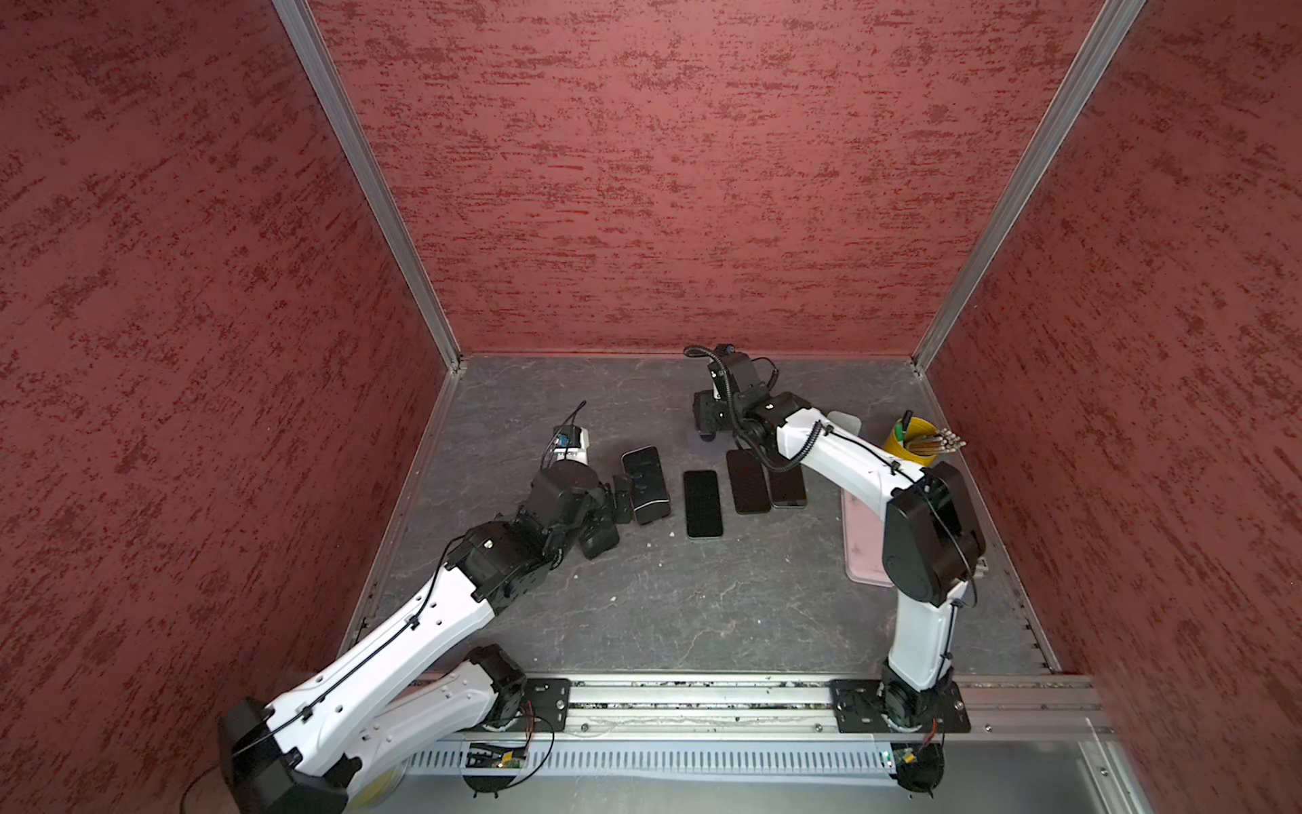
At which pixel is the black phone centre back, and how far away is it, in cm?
(642, 471), 90.5 cm
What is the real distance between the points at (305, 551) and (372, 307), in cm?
44.7
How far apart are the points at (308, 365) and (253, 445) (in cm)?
15.3
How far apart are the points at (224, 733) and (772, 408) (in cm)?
63.1
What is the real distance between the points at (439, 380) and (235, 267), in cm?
59.7
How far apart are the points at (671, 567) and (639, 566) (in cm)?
5.9
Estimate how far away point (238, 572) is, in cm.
64.5
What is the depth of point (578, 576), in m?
0.89
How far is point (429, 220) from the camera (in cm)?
98.4
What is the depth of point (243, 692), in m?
0.66
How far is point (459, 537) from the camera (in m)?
0.53
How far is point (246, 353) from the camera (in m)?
0.65
